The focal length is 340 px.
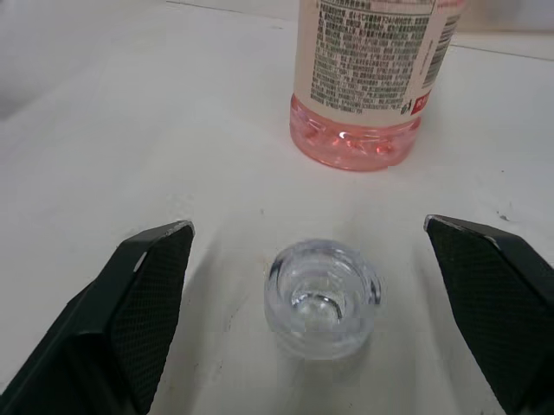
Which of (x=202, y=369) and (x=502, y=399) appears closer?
(x=502, y=399)

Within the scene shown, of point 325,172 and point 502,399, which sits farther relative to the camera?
point 325,172

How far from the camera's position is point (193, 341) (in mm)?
98

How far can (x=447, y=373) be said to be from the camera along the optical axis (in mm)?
93

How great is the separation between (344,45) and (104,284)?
0.108 meters

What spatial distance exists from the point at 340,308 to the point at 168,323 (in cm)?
5.1

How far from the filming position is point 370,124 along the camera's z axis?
139 mm

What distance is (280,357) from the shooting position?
9.5 cm

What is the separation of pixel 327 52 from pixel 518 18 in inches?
9.78

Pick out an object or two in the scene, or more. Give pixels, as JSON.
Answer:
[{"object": "clear stopper", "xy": [323, 296]}]

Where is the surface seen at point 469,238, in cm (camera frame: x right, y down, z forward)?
(4.5, 0.8, 7.9)

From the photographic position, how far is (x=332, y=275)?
0.112m

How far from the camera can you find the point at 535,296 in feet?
0.198

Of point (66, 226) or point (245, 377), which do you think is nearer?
point (245, 377)

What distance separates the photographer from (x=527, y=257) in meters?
0.068

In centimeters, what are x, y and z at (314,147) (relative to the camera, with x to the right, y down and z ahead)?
(1.7, -2.5, 15.2)

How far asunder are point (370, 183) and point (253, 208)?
5.4 cm

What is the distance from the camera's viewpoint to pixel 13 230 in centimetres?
12.3
